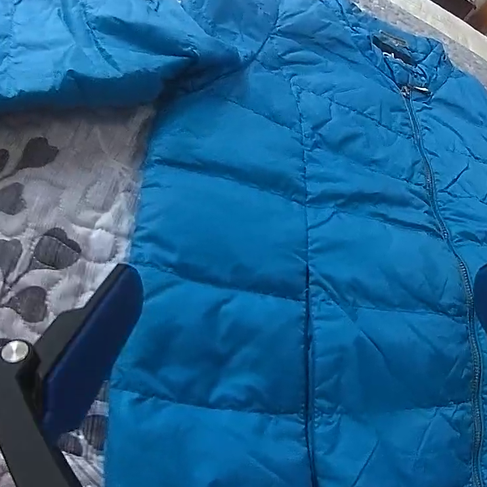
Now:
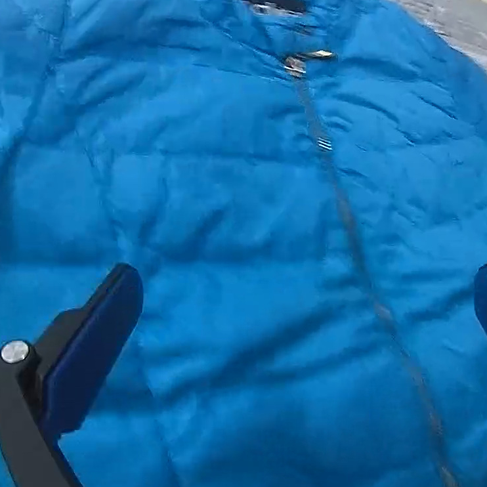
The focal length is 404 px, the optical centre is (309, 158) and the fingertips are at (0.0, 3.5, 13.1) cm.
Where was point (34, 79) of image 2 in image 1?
[262, 35]
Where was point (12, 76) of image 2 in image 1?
[249, 28]
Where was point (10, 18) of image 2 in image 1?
out of view
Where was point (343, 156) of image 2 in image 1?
[428, 143]
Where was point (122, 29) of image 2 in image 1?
[309, 33]
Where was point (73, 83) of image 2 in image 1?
[282, 48]
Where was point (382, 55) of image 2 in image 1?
[460, 103]
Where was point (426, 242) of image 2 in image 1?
[476, 206]
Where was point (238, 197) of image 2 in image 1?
[368, 135]
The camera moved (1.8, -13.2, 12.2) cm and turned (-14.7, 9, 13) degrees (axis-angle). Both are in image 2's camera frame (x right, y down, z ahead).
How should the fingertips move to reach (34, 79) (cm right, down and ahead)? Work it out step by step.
Same point in image 1: (262, 35)
Lens distortion: noticeable, but triangulation still works here
With the camera's turn undone = (262, 35) rotated by (14.7, -9, -13) degrees = (142, -73)
Parallax in y = -73 - 79 = -152 px
Pixels from centre = -73 - 158 = -231 px
Depth = (focal length · move down - pixels from centre · move ahead) / parallax = (404 · (-13.2) - (-231) · 12.2) / (-152) = (-5332.8 - (-2818.2)) / (-152) = -2514.6 / (-152) = 16.5 cm
Right of the camera ≈ -13.8 cm
Down from the camera ≈ -4.0 cm
Offset = (right, down, depth) - fingertips = (-13.8, -4.0, 16.5) - (0.0, 3.5, 13.1) = (-13.8, -7.5, 3.4) cm
Would the fingertips close on that exact spot? no
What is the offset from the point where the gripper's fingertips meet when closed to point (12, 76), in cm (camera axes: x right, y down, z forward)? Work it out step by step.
Same point in image 1: (249, 28)
Lens distortion: noticeable, but triangulation still works here
With the camera's turn undone = (249, 28) rotated by (14.7, -9, -13) degrees = (124, -80)
Parallax in y = -80 - 76 = -156 px
Pixels from centre = -80 - 158 = -238 px
Depth = (focal length · move down - pixels from centre · move ahead) / parallax = (404 · (-13.2) - (-238) · 12.2) / (-156) = (-5332.8 - (-2903.6)) / (-156) = -2429.2 / (-156) = 15.6 cm
Right of the camera ≈ -14.6 cm
Down from the camera ≈ -4.0 cm
Offset = (right, down, depth) - fingertips = (-14.6, -4.0, 15.6) - (0.0, 3.5, 13.1) = (-14.6, -7.5, 2.5) cm
Would the fingertips close on that exact spot? no
